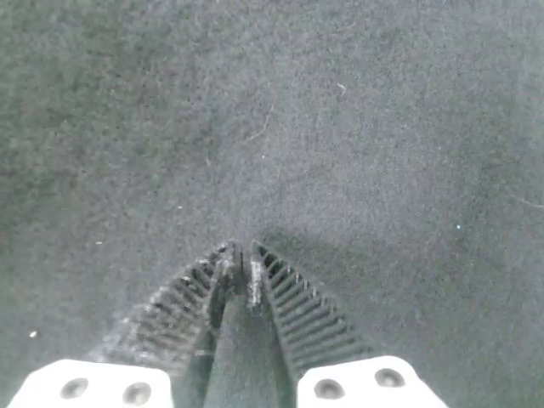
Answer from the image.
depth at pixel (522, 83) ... 0.153 meters
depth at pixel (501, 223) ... 0.151 meters
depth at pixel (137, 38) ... 0.137 meters
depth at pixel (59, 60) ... 0.133 meters
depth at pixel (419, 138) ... 0.147 meters
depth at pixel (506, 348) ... 0.148 meters
